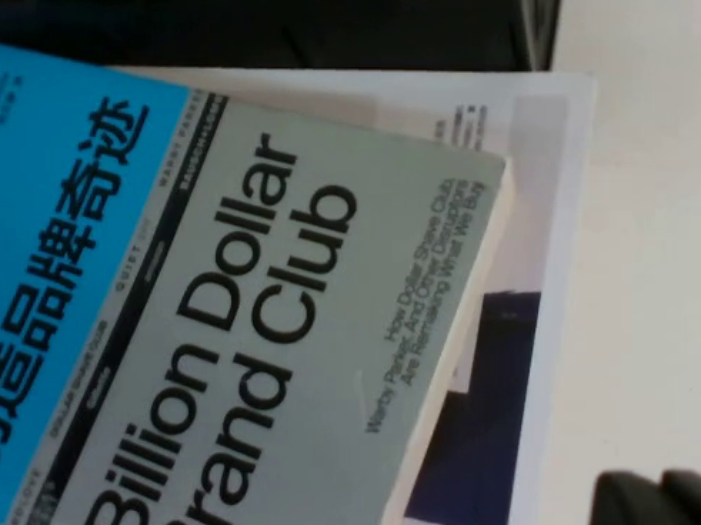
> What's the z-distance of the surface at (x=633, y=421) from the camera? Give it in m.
About 0.315 m.
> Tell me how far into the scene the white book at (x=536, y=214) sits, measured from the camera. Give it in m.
About 0.303 m.
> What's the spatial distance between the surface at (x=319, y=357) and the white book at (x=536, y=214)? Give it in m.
About 0.090 m.
